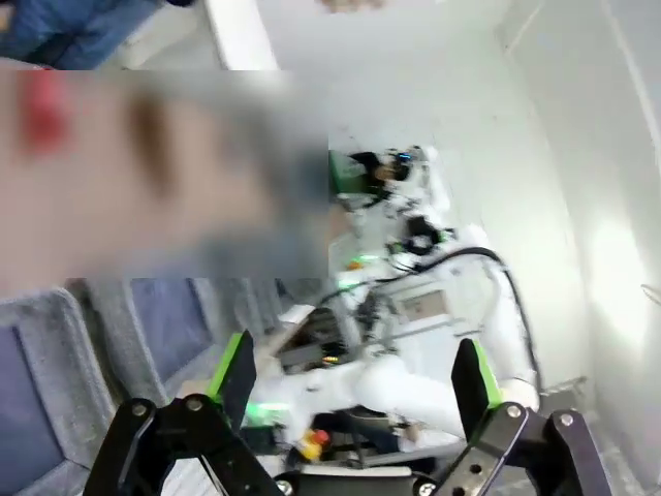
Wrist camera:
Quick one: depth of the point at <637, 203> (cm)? 235.7 cm.
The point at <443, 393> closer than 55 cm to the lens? No.
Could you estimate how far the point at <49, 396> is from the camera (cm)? 29.6 cm.
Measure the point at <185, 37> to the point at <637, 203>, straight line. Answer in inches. 138.7 in.
